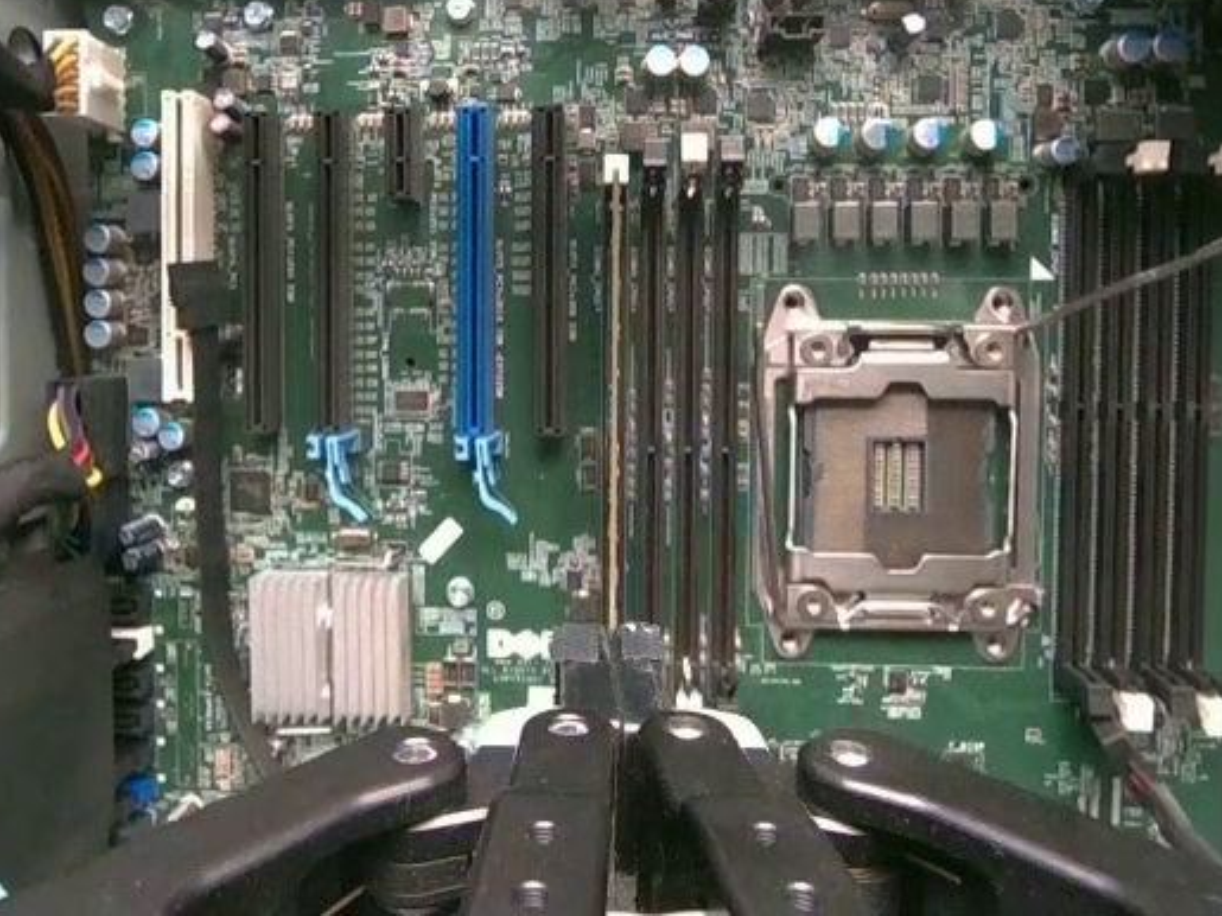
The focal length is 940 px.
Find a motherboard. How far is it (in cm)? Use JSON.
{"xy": [639, 264], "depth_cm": 26.2}
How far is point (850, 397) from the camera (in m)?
0.26
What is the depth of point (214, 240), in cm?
27.2
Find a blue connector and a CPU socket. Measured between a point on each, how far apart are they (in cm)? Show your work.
Blue connector: pixel (478, 440), depth ≈ 25.5 cm
CPU socket: pixel (898, 428), depth ≈ 25.7 cm
Gap across the image ≈ 11.6 cm
Depth gap = 25.7 - 25.5 = 0.2 cm
Distance = √(gap across the image² + depth gap²) = √(11.6² + 0.2²) = 11.6 cm
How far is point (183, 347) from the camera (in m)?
0.26
